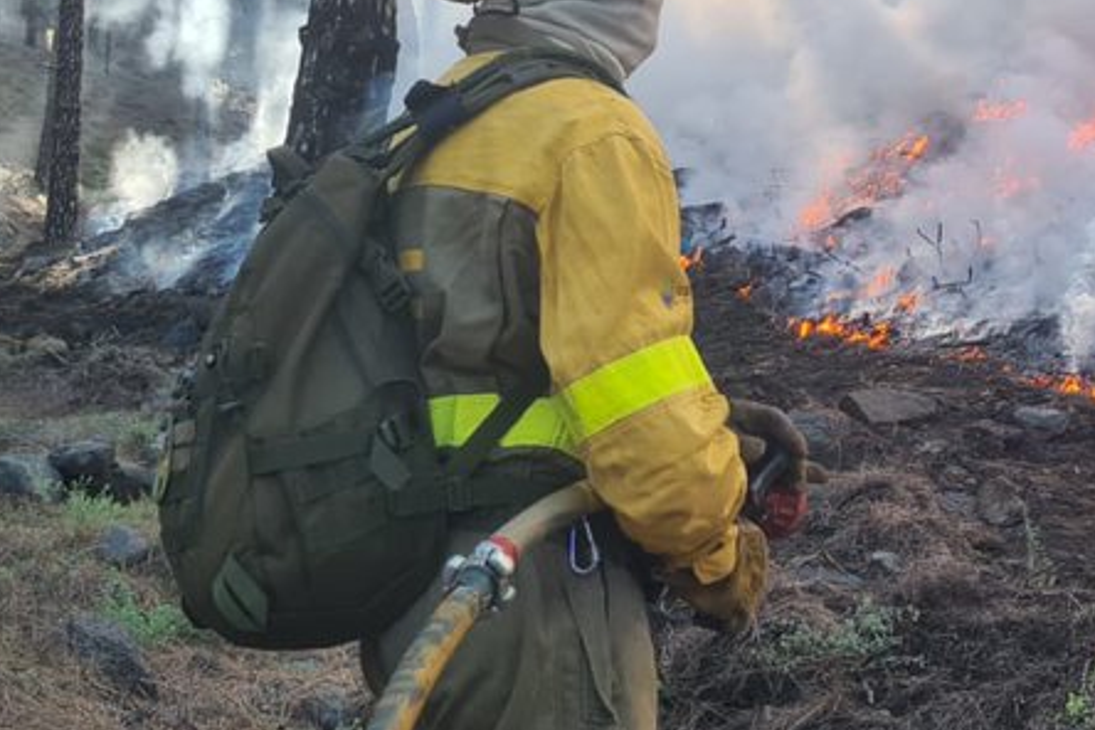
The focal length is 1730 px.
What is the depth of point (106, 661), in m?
5.12
